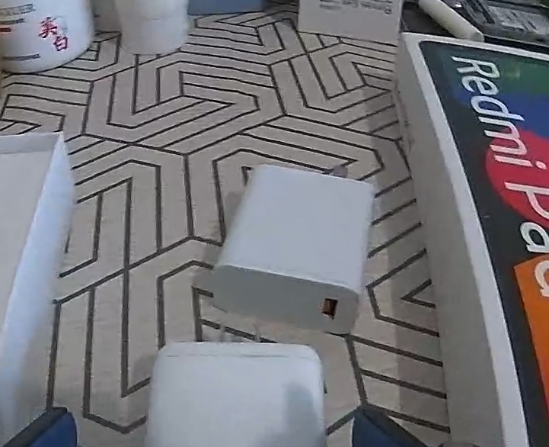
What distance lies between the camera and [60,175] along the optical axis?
229mm

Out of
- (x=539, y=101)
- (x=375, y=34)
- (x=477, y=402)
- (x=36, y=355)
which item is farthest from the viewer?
(x=375, y=34)

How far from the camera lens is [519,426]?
0.140 m

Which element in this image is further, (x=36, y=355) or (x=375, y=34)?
(x=375, y=34)

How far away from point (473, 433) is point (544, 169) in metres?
0.121

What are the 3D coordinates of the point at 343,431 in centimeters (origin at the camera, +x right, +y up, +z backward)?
(2.4, -6.8, -18.1)

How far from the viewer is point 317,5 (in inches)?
14.58

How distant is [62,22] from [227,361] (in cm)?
26.7

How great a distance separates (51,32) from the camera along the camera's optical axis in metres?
0.329

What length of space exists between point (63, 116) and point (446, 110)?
20.7cm

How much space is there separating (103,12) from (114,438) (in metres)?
0.300

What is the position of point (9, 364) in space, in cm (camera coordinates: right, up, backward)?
(-8.4, -4.4, -16.3)

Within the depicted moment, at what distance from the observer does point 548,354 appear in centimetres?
15.8

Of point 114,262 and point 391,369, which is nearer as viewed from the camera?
point 391,369

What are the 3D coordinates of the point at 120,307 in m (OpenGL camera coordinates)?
(-0.060, -0.032, -0.214)

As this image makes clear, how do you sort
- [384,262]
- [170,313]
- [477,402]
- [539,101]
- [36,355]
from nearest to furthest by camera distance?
[477,402] < [36,355] < [170,313] < [384,262] < [539,101]

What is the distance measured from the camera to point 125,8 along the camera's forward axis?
1.117ft

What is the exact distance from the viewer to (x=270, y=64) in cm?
35.2

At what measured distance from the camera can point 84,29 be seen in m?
0.348

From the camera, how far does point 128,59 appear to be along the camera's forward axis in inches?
14.02

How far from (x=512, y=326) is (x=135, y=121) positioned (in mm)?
222

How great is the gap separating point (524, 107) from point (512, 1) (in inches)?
8.48

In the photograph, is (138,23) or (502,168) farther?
(138,23)
